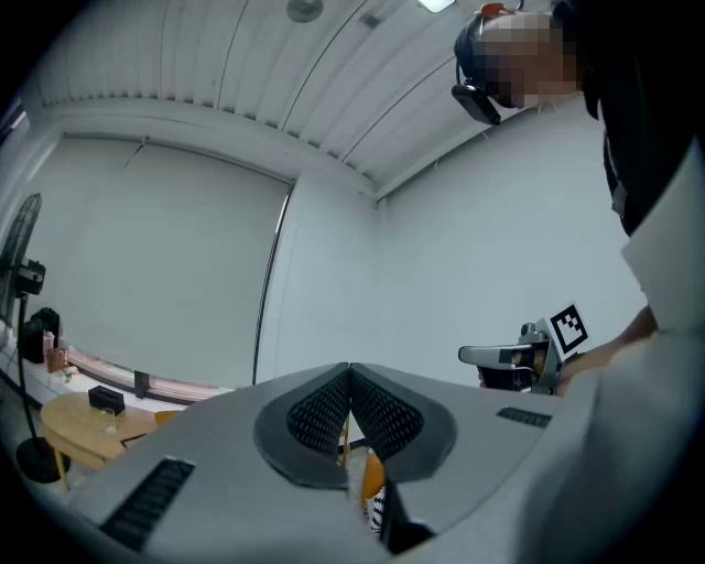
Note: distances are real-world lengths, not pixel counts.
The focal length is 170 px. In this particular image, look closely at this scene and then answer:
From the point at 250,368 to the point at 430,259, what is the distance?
5.511ft

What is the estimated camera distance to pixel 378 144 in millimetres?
1441

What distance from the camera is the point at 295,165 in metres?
1.430

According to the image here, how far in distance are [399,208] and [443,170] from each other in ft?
2.033

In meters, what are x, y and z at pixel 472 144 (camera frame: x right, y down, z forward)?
(1.172, -1.332, 1.121)

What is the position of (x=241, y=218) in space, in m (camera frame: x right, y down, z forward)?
(-0.927, -0.539, 1.215)

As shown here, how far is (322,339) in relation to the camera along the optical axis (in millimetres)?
1245

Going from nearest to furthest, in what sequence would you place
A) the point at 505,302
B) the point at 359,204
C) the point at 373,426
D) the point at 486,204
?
the point at 373,426 < the point at 505,302 < the point at 486,204 < the point at 359,204

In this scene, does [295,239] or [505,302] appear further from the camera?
[295,239]

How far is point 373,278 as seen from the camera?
1.703m

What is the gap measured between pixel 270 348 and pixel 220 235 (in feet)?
3.149

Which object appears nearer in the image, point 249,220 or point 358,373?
point 358,373

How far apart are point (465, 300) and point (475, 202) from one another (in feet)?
2.611

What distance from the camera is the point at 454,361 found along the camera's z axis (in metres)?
0.978

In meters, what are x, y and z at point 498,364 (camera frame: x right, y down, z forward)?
(0.199, 0.111, 0.167)

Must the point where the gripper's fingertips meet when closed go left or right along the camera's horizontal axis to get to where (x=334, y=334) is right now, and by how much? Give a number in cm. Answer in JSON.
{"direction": "left", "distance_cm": 14.4}

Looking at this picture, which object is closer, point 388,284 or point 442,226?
point 442,226

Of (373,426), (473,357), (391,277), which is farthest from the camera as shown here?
(391,277)

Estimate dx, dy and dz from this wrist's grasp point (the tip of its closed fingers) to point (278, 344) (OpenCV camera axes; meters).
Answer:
(-0.509, 0.376, 0.942)

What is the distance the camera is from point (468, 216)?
111.3cm

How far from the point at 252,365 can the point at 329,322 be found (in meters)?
0.688

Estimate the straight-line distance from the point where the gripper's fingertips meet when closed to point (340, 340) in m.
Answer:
1.306

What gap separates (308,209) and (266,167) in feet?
2.310

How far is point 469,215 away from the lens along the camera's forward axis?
3.624 ft

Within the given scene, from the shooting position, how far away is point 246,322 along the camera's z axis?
1112 mm

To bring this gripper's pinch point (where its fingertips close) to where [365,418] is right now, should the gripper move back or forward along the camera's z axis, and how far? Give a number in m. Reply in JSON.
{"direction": "back", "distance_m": 0.025}

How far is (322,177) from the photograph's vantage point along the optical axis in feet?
5.164
